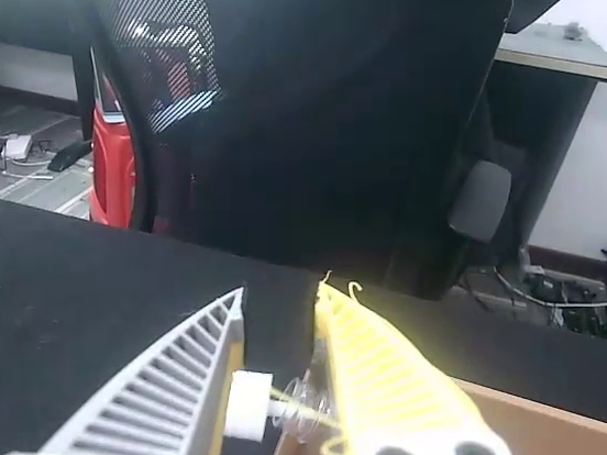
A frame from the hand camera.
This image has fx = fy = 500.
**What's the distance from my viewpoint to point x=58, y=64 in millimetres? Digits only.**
2099

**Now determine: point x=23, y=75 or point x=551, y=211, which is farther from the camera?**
point x=23, y=75

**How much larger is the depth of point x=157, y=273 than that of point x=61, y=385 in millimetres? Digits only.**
83

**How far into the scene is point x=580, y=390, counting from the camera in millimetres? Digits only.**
302

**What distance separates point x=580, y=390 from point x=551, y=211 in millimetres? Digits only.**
1264

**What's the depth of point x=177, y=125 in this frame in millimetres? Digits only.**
582

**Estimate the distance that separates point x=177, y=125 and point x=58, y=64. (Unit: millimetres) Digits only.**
1841

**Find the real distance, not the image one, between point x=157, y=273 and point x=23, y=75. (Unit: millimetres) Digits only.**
2249

